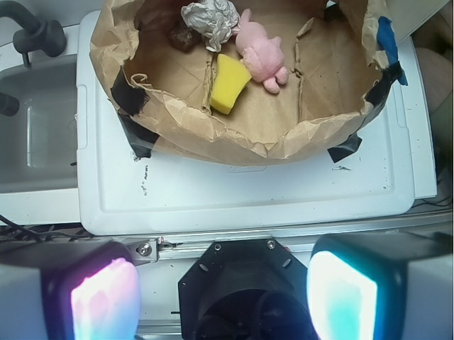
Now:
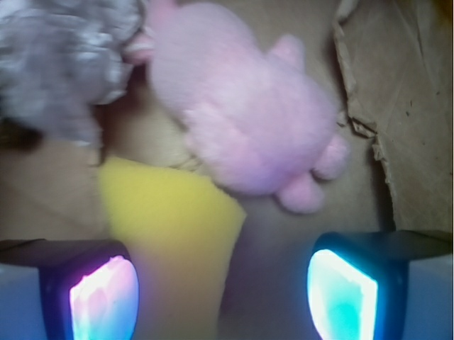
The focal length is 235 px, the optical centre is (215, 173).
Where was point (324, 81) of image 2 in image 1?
[290, 56]
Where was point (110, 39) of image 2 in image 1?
[230, 25]
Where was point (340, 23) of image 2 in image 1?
[297, 37]
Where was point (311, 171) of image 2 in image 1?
[275, 76]
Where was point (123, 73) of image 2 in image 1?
[229, 35]
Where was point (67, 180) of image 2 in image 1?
[197, 65]
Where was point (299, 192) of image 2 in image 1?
[270, 81]
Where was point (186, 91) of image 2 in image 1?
[246, 43]
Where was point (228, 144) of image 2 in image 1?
[253, 58]
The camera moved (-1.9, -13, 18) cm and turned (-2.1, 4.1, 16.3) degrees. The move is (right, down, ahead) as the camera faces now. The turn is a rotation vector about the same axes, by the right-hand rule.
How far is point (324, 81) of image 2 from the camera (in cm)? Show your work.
Same point in image 1: (290, 56)
Lens distortion: small
Without the rotation = (290, 56) rotated by (2.1, -4.1, -16.3) degrees = (236, 33)
Shift in x = 236 − 324 = -88 px
Pixels from centre = 236 − 215 = 21 px
Depth = (focal length × move right − pixels from centre × move ahead) / shift = (235 × (-1.9) − 21 × 18) / (-88) = (-446.5 − 378) / (-88) = -824.5 / (-88) = 9.4 cm
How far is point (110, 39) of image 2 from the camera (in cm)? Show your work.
Same point in image 1: (230, 25)
Lens distortion: too large to triangulate
Depth by eye ≈ 6.6 cm
